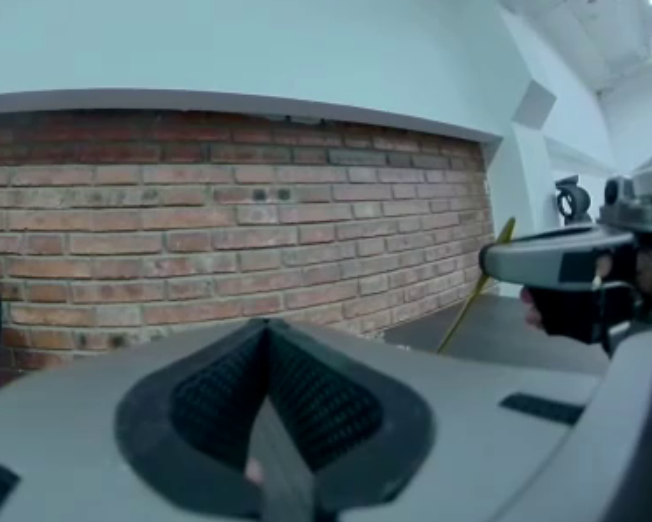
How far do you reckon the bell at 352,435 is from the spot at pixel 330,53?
I can't spot any bell.
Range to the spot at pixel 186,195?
57.9 centimeters
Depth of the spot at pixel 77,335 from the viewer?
47.2 centimeters
